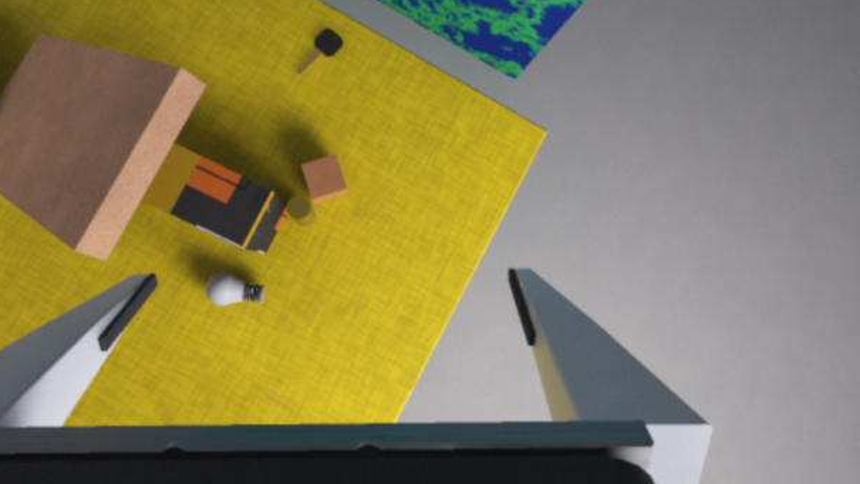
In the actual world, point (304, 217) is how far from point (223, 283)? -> 3.9 in
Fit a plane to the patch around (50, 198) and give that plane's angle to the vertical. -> 52°
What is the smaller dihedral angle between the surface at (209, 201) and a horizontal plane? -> 0°
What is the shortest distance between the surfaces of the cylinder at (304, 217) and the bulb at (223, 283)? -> 2.4 in
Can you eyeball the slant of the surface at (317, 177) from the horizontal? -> 0°
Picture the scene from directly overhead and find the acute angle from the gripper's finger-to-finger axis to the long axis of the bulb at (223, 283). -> 8°
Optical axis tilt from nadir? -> 9°
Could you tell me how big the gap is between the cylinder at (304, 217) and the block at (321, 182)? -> 0.2 in
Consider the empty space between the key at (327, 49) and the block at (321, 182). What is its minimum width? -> 3.5 in
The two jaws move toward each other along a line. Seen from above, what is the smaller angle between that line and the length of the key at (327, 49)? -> 47°
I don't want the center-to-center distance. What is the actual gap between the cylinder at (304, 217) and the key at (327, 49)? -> 5.0 in
